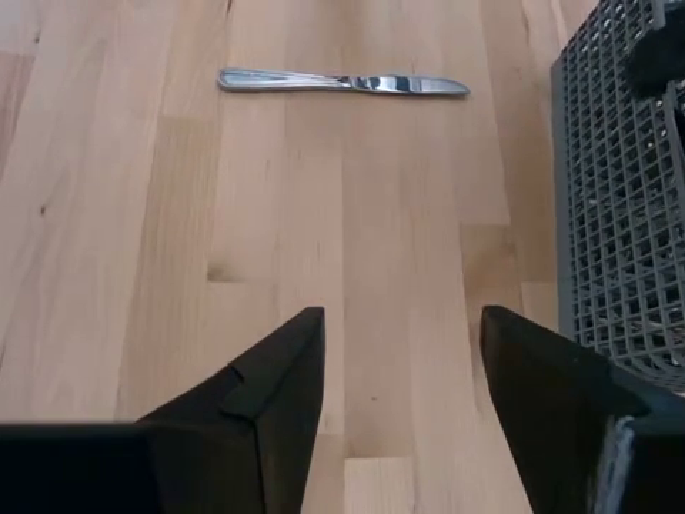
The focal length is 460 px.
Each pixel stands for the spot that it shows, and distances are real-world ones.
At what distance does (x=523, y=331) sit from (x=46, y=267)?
0.318 m

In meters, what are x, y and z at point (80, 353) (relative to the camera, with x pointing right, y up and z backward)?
(-0.164, -0.060, -0.296)

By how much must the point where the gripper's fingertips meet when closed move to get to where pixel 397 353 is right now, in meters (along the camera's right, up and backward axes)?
(0.024, -0.050, -0.219)

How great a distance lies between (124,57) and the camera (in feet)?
1.211

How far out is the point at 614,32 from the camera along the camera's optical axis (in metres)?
0.349

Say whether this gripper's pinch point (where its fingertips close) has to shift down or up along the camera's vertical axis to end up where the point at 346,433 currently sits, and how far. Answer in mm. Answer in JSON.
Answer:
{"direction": "down", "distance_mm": 98}

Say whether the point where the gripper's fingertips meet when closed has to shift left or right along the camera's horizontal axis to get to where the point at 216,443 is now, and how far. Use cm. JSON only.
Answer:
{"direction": "left", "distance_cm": 2.9}

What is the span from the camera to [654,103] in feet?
0.948

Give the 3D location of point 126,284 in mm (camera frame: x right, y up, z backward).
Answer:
(-144, -18, -314)

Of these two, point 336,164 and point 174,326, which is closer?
point 174,326

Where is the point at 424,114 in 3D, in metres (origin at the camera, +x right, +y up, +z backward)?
(0.072, 0.124, -0.400)

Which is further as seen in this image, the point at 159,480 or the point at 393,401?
the point at 393,401

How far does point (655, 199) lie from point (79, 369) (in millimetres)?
369

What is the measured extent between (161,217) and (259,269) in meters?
0.078

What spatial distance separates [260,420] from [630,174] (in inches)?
12.67

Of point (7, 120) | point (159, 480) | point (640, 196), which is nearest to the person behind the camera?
point (159, 480)

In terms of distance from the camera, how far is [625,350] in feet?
0.921

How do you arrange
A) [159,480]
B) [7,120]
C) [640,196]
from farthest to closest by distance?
[7,120], [640,196], [159,480]

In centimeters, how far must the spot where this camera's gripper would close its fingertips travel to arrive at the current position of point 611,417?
5.5

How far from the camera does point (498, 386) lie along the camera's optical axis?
0.093m

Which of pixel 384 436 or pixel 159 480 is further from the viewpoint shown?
pixel 384 436

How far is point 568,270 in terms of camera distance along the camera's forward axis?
0.344 meters

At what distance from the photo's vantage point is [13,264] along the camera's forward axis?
0.306 m

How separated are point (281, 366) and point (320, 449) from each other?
248 millimetres

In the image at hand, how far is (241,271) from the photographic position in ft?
1.078

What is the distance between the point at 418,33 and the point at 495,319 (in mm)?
403

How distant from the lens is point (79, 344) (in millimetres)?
297
